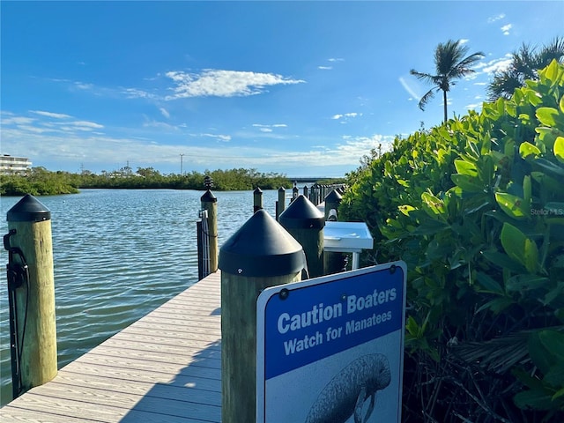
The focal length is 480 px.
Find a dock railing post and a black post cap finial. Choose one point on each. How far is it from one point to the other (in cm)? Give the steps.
Dock railing post: at (30, 294), depth ≈ 287.1 cm
Black post cap finial: at (28, 211), depth ≈ 281.9 cm
Gap in the image plane ≈ 49.8 cm
Depth gap = 287.1 − 281.9 = 5.2 cm
Straight-line distance = √(gap in the image plane² + depth gap²) = √(49.8² + 5.2²) = 50.1 cm
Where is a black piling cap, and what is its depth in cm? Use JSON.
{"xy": [261, 249], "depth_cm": 142.7}
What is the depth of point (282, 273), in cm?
143.1
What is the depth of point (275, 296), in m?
1.247
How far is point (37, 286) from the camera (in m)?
2.890
